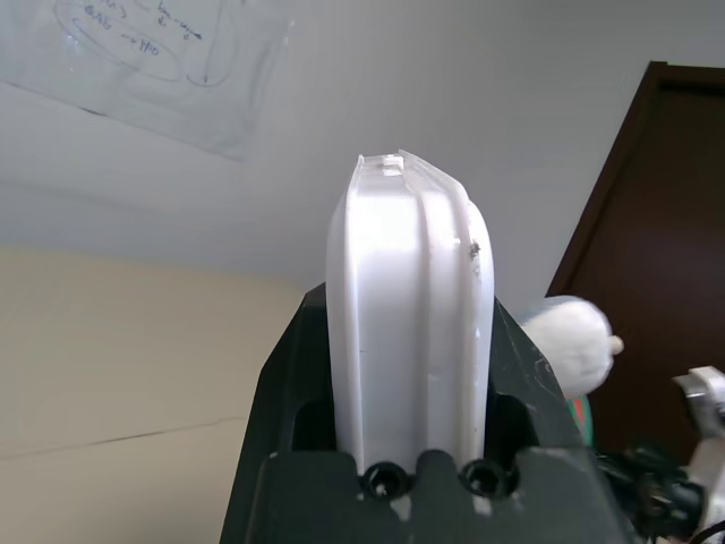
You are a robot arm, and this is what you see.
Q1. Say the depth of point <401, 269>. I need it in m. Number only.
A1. 0.073

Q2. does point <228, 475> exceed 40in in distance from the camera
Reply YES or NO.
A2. NO

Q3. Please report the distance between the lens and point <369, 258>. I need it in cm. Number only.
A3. 7.3

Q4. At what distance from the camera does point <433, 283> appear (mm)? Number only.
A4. 73

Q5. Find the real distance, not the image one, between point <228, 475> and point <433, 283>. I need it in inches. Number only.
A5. 18.1

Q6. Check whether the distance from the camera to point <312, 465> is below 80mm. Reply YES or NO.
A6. YES

